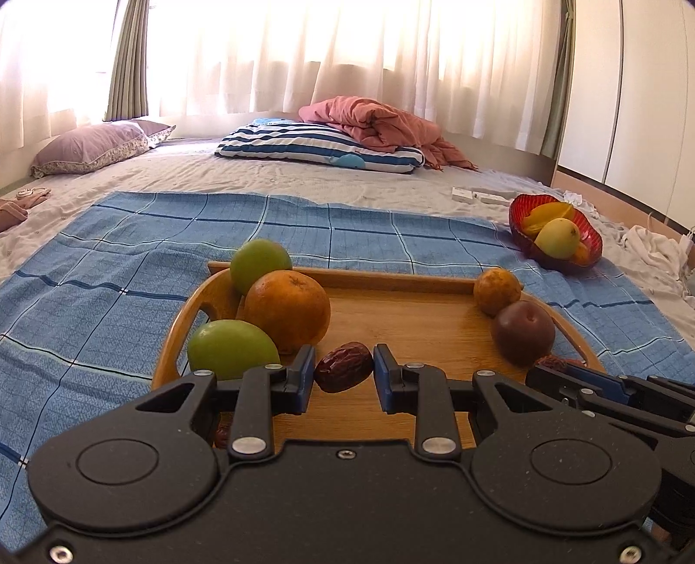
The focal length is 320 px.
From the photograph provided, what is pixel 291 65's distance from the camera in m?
1.27

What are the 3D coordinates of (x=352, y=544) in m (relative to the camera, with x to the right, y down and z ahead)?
(0.001, 0.041, 0.036)

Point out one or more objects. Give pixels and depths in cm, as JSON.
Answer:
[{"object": "dark plum", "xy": [524, 331], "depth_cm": 24.9}, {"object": "orange", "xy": [286, 310], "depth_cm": 21.7}, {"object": "brown date", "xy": [344, 366], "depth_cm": 14.0}, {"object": "wooden tray", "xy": [413, 321], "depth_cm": 30.4}, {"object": "blue checked cloth", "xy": [108, 277], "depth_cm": 28.5}]

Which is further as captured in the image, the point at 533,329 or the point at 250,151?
the point at 250,151

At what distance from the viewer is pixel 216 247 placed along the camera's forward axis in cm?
37.2

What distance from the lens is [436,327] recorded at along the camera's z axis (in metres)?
0.30

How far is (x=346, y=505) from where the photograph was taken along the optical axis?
1.76 inches

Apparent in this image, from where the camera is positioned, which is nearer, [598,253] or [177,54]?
[598,253]

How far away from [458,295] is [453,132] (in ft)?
4.60

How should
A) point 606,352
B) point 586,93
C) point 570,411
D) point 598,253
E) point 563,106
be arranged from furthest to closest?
point 563,106, point 586,93, point 598,253, point 606,352, point 570,411

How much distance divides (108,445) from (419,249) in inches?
17.89

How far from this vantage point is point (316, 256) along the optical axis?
15.57 inches

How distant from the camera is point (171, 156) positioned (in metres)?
0.98

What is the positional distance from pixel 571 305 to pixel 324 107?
1.04 m

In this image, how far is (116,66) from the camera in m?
0.94

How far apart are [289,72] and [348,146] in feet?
2.20

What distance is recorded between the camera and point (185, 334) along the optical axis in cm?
20.7

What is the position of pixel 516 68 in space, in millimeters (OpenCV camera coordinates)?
(907, -1096, 1300)
